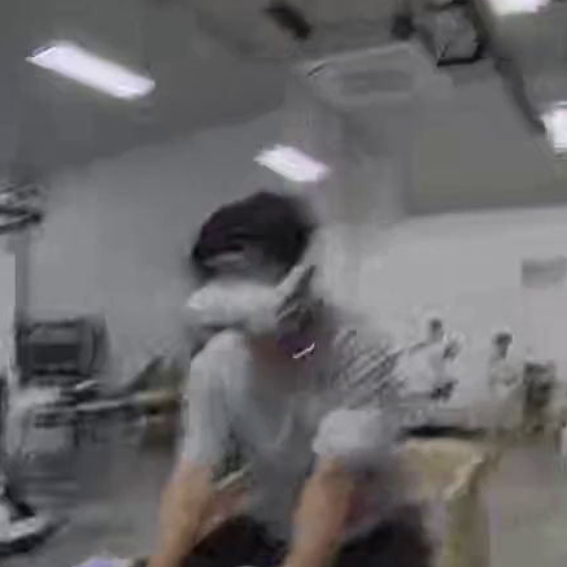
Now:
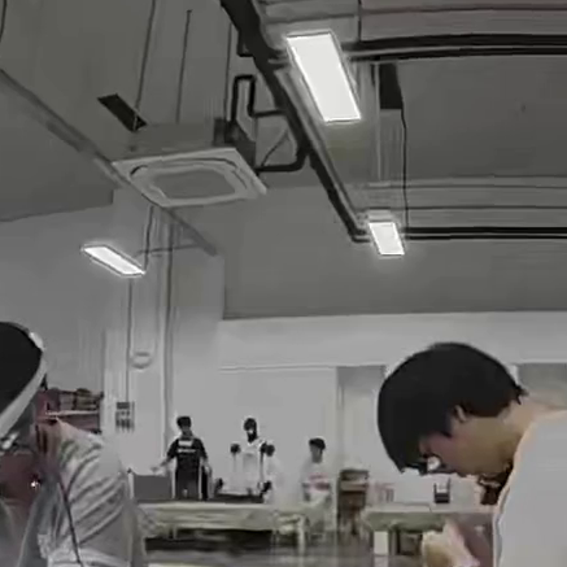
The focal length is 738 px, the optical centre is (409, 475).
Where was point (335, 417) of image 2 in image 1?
[521, 311]
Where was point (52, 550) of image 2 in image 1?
[324, 414]
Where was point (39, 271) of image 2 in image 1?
[217, 179]
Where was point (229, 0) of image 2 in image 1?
out of view
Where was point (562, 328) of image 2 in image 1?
out of view
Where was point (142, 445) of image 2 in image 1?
hidden
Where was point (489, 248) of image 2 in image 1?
out of view
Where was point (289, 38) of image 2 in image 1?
out of view
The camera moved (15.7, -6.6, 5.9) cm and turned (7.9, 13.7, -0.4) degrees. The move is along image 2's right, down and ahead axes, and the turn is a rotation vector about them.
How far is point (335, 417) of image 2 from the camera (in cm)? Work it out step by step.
Match in image 1: (521, 311)
Lens distortion: small
Without the rotation = (521, 311) rotated by (-7.9, -13.7, 0.4) degrees = (344, 417)
Disparity in x = 344 - 335 = 9 px, too small to triangulate
Depth by eye: about 878.5 cm
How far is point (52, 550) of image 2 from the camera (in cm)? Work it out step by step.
Match in image 1: (324, 414)
Lens distortion: too large to triangulate
Depth by eye: about 118.8 cm
